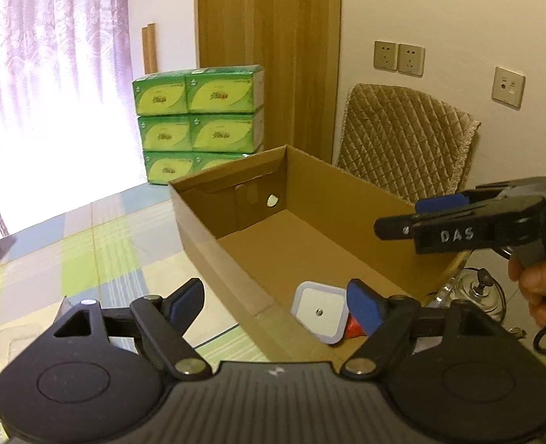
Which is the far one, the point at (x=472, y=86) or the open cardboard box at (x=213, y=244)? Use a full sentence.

Of the point at (x=472, y=86) and the open cardboard box at (x=213, y=244), the one with the larger depth is the point at (x=472, y=86).

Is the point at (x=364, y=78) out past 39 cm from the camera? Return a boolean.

True

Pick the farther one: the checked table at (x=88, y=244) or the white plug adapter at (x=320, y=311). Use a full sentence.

Of the checked table at (x=88, y=244) and the white plug adapter at (x=320, y=311), the camera is farther from the checked table.

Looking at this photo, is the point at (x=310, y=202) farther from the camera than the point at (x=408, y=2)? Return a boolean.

False

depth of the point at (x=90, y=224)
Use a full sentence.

The distance from the camera to the point at (x=90, y=224) comes out to 50.7 cm.

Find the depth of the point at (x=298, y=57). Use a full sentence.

The point at (x=298, y=57) lies at roughly 74.7 cm from the camera.

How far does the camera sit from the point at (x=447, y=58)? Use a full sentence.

The camera sees the point at (x=447, y=58) at a depth of 57.0 cm.

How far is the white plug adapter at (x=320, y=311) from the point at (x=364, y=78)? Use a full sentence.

The point at (x=364, y=78) lies at a distance from the white plug adapter at (x=320, y=311) of about 78.3 cm.

